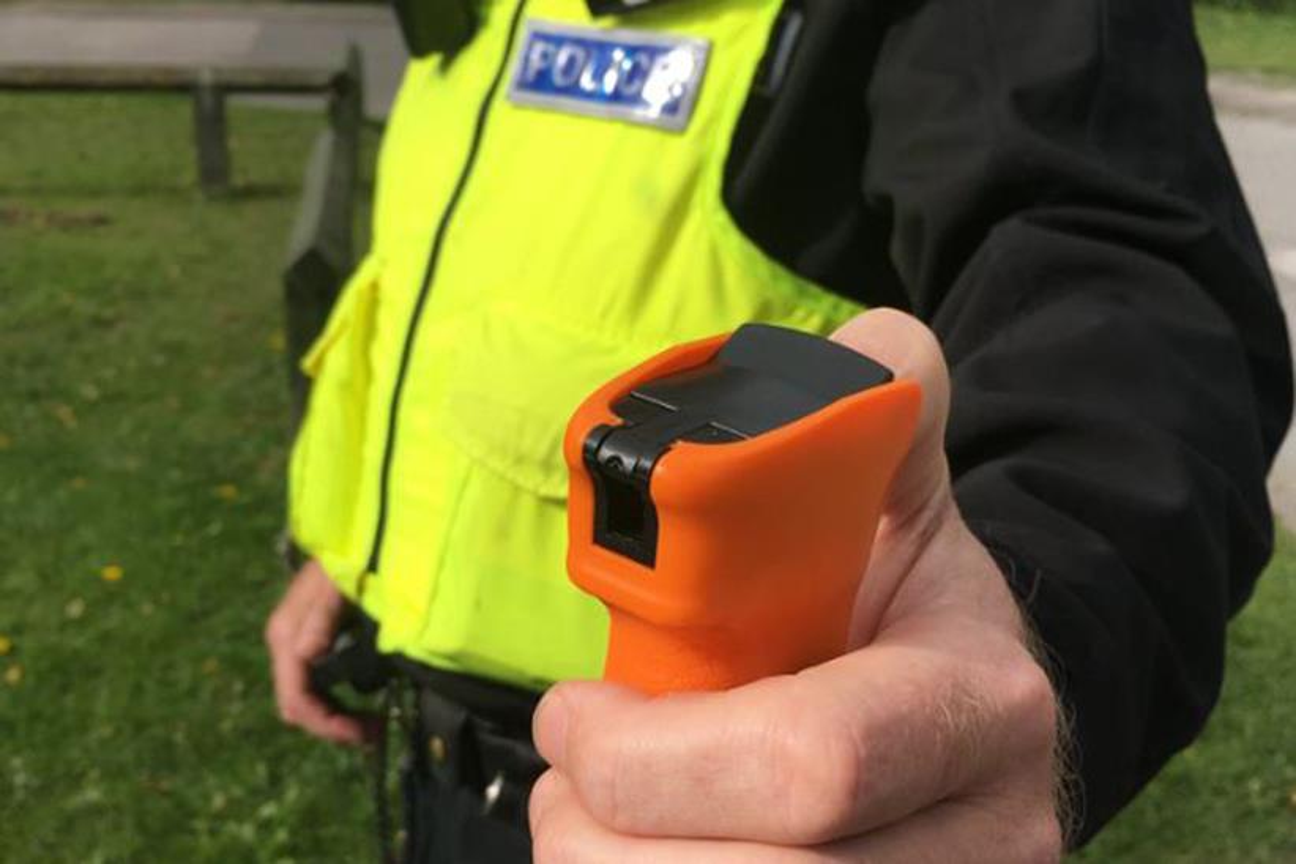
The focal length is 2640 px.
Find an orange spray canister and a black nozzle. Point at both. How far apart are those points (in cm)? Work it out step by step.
Orange spray canister: pixel (732, 505), depth ≈ 37.5 cm
Black nozzle: pixel (710, 417), depth ≈ 38.4 cm
Gap across the image ≈ 1.3 cm
Depth gap = 38.4 - 37.5 = 0.9 cm
Straight-line distance = √(gap across the image² + depth gap²) = √(1.3² + 0.9²) = 1.6 cm
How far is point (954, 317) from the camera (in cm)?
55.3
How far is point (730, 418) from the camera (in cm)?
38.4
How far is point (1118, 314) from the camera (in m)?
0.527
